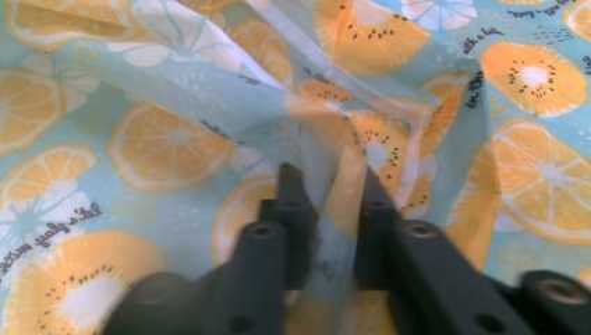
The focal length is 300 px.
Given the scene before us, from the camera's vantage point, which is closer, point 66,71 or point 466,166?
point 466,166

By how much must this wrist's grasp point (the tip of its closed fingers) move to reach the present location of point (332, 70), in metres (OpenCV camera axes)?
(0.006, -0.046, 0.011)

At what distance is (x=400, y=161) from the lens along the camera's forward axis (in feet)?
0.330

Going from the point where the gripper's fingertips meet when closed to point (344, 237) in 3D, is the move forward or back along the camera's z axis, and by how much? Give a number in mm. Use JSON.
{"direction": "back", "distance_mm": 34}

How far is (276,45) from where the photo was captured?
128 millimetres

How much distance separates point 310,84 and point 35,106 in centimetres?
10.2

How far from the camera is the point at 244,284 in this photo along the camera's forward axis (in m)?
0.053

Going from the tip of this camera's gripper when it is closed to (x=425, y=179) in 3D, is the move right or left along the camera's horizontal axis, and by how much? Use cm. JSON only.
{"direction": "right", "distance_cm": 3.3}

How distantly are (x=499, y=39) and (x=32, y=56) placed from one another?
0.213 meters

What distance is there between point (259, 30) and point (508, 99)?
0.110 meters

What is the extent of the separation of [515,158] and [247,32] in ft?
0.387

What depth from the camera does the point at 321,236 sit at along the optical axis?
3.13 inches

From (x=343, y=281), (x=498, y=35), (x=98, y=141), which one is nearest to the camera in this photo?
(x=343, y=281)

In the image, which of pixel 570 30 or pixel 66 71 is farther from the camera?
pixel 570 30

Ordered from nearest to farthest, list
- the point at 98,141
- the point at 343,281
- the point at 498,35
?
the point at 343,281 < the point at 98,141 < the point at 498,35

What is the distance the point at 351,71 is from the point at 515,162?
7.0cm

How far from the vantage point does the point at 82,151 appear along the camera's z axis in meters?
0.098

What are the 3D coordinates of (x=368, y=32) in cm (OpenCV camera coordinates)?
(3.0, -5.5, 12.5)

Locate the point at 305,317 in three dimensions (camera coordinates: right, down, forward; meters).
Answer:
(0.003, 0.038, 0.075)

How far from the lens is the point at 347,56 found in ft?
0.417

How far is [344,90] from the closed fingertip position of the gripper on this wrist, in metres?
0.038

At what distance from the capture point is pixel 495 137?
107 mm

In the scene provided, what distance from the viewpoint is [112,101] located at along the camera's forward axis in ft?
0.363

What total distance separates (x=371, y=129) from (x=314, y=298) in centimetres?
6.0

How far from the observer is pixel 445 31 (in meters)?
0.155

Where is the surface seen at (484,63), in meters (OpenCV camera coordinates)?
(0.091, -0.050, 0.144)

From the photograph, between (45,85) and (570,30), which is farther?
(570,30)
